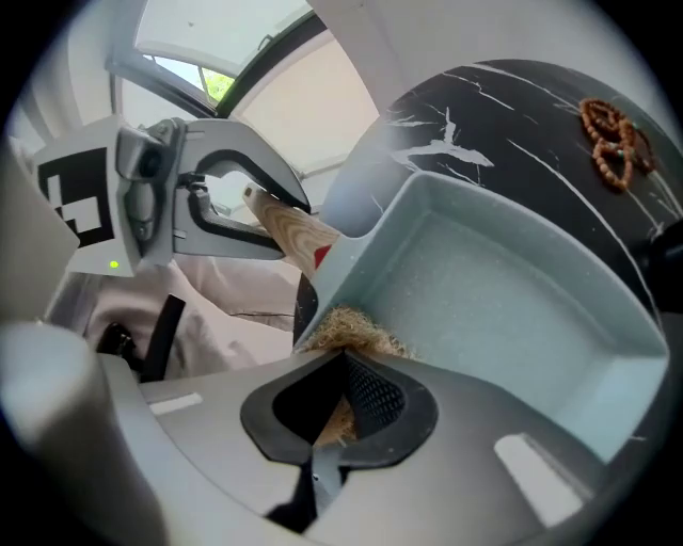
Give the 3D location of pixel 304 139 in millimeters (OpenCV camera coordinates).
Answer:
(-255, -909, 916)

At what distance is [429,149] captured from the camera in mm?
115

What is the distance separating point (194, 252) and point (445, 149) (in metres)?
0.225

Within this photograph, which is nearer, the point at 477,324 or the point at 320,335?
the point at 477,324

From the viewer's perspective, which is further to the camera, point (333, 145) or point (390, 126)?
point (333, 145)

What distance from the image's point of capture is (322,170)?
46.21 inches

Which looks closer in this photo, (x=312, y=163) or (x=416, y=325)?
(x=416, y=325)

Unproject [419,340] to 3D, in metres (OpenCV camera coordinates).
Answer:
(0.050, 0.045, 0.093)

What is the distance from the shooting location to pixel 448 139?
106 millimetres

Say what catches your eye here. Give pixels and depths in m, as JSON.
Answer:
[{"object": "handle", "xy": [294, 228], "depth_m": 0.113}]

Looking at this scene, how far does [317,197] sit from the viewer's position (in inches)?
46.65

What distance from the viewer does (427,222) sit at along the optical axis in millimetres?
104

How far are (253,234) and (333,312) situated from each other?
0.288 ft

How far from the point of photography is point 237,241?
11.1 cm

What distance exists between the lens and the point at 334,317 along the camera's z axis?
117mm

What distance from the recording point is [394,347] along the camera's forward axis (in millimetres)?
109

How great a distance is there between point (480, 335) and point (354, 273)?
86 mm
